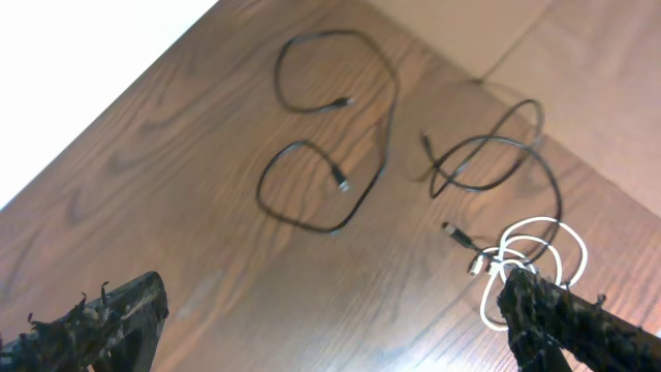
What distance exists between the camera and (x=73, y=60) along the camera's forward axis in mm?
427

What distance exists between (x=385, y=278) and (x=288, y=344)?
158 millimetres

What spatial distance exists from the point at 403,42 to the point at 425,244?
31.4cm

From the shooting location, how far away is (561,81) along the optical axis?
412mm

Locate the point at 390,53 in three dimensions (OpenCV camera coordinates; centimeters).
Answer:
(10.0, -20.6, 52.5)

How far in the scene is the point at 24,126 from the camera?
0.431 meters

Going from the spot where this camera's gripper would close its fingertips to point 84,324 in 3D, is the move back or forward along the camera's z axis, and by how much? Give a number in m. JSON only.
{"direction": "back", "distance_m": 0.030}

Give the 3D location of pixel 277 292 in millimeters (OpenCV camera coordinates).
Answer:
(-69, 150, 462)

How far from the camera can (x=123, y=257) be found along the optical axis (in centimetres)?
47.8

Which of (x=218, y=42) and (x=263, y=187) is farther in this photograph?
(x=218, y=42)

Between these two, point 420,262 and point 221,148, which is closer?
point 420,262

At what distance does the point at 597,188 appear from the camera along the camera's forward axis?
476 millimetres

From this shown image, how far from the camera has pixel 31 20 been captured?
0.362 metres

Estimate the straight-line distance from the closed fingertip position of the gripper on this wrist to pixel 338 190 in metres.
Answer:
0.393

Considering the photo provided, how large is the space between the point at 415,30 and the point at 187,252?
481 millimetres

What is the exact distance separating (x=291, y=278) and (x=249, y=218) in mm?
104

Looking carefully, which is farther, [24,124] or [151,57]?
[151,57]

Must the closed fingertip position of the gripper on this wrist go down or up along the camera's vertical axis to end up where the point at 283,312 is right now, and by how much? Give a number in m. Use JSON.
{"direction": "down", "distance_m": 0.140}

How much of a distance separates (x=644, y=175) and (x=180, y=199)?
2.102ft

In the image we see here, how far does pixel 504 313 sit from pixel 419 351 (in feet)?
1.304

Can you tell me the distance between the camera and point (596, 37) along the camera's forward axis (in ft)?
1.133

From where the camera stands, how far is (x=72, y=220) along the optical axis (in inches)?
19.28

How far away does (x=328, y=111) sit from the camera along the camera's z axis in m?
0.511

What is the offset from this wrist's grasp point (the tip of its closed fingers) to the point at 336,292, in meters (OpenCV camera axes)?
(0.012, 0.114, 0.365)

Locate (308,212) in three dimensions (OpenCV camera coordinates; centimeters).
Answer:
(-2.7, 4.0, 48.2)
